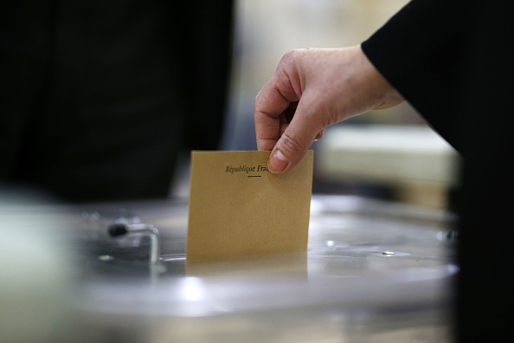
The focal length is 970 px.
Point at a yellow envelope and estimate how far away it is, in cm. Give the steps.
Location: (247, 205)
Endpoints: (189, 208), (310, 203)
Span in the image = √((310 - 189)² + (208 - 203)²) = 121 px
Actual span ≈ 9.0 cm
Distance = focal length × actual span / span in the image = 970 × 9.0 / 121 = 72.1 cm
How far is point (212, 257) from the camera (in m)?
0.71
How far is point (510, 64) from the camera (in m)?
0.58
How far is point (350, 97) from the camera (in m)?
0.67
